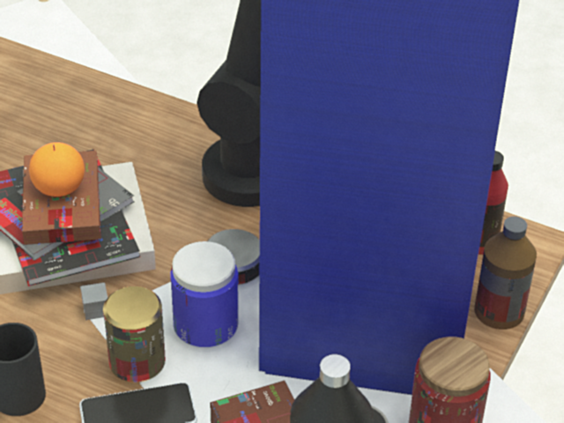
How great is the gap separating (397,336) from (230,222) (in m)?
0.399

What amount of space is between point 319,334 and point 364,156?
0.302m

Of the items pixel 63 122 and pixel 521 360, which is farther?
pixel 521 360

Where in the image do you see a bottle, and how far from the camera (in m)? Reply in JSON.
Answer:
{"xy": [506, 277], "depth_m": 1.742}

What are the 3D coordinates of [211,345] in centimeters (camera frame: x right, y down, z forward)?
(-9.4, 17.8, 176.9)

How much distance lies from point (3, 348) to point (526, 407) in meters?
0.670

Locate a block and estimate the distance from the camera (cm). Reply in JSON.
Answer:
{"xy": [93, 300], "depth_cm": 179.1}

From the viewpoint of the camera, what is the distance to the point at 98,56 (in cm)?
259.0

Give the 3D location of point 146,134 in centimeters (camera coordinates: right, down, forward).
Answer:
(-21.3, -12.1, 210.1)

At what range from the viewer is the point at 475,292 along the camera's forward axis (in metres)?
1.861

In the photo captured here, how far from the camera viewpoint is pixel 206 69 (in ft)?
10.921

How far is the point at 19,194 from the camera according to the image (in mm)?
1899

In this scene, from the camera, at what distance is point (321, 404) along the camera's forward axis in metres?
1.363

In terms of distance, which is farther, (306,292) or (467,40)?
(306,292)

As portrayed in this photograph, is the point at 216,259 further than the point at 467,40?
Yes

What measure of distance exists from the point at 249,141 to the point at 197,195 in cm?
15.1

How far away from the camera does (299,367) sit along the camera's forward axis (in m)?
1.724

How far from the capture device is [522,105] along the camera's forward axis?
3.243 meters

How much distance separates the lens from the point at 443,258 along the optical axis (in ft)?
5.085
